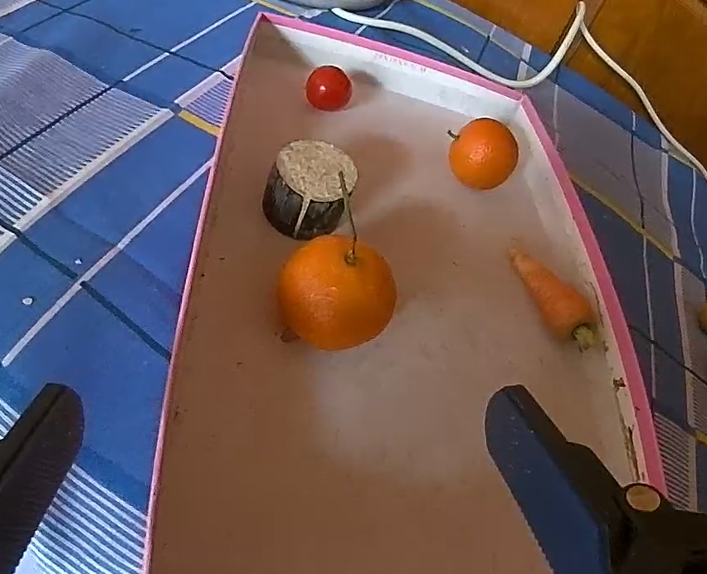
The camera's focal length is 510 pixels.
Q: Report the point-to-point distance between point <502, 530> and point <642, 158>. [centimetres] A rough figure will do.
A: About 40 cm.
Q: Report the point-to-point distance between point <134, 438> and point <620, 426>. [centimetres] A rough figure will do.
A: About 20 cm.
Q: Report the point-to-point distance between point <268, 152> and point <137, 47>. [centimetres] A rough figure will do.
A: About 12 cm.
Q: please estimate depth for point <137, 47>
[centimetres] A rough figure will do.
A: Around 26 cm.
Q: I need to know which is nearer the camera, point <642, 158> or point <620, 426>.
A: Point <620, 426> is in front.
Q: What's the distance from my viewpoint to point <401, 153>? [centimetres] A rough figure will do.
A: Estimated at 27 cm.
